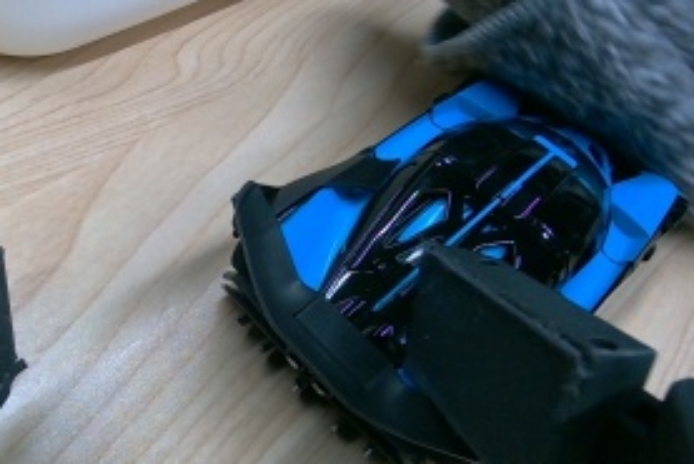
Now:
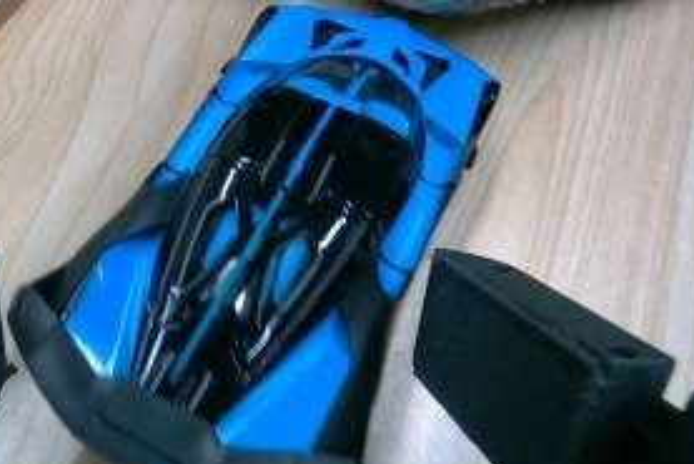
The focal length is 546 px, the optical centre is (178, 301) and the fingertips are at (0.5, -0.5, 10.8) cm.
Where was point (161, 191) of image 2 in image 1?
[374, 164]
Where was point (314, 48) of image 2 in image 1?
[520, 114]
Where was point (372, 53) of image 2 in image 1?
[571, 138]
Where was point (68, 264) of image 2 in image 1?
[284, 187]
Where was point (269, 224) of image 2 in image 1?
[477, 224]
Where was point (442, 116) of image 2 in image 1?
[629, 208]
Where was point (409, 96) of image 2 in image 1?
[602, 182]
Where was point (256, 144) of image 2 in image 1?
[476, 156]
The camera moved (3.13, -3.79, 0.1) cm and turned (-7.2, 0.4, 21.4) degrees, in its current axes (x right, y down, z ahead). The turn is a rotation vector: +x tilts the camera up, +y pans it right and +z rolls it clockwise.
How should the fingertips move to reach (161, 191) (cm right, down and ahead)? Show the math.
Match in image 1: (374, 164)
Lens distortion: small
With the camera's turn undone = (374, 164) rotated by (7.2, -0.4, -21.4) degrees = (300, 25)
Parallax in y = 25 - 191 = -166 px
Pixels from centre = 25 - 301 = -276 px
Depth = (focal length · move down - pixels from centre · move ahead) / parallax = (546 · (-3.79) - (-276) · 0.1) / (-166) = (-2069.34 - (-27.6)) / (-166) = -2041.74 / (-166) = 12.3 cm
Right of the camera = (x - centre x) · depth / focal length = (161 - 178) · 12.3 / 546 = -0.4 cm
Down from the camera = (y - centre y) · depth / focal length = (191 - 301) · 12.3 / 546 = -2.5 cm
Offset = (right, down, depth) - fingertips = (-0.4, -2.5, 12.3) - (0.5, -0.5, 10.8) = (-0.9, -2.0, 1.5) cm
Between the fingers? no
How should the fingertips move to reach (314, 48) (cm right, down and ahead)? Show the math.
Match in image 1: (520, 114)
Lens distortion: small
With the camera's turn undone = (520, 114) rotated by (7.2, -0.4, -21.4) degrees = (427, -86)
Parallax in y = -86 - 48 = -134 px
Pixels from centre = -86 - 301 = -387 px
Depth = (focal length · move down - pixels from centre · move ahead) / parallax = (546 · (-3.79) - (-387) · 0.1) / (-134) = (-2069.34 - (-38.7)) / (-134) = -2030.64 / (-134) = 15.2 cm
Right of the camera = (x - centre x) · depth / focal length = (314 - 178) · 15.2 / 546 = 3.8 cm
Down from the camera = (y - centre y) · depth / focal length = (48 - 301) · 15.2 / 546 = -7.0 cm
Offset = (right, down, depth) - fingertips = (3.8, -7.0, 15.2) - (0.5, -0.5, 10.8) = (3.3, -6.5, 4.4) cm
Between the fingers? no
